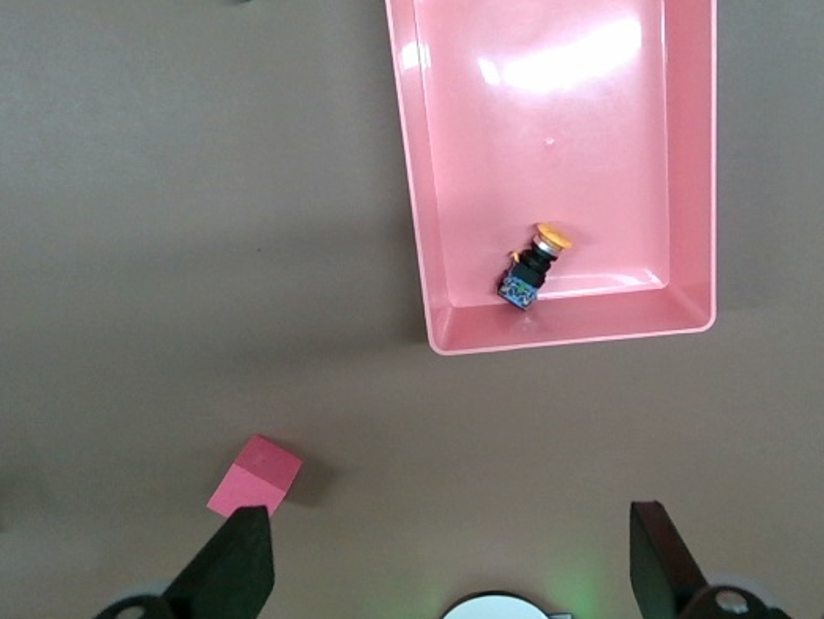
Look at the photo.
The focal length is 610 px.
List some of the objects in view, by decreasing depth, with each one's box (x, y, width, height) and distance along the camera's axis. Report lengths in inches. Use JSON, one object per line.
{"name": "pink cube", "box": [207, 434, 95, 84], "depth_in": 24.0}
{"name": "small toy figure", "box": [497, 223, 74, 87], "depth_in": 22.6}

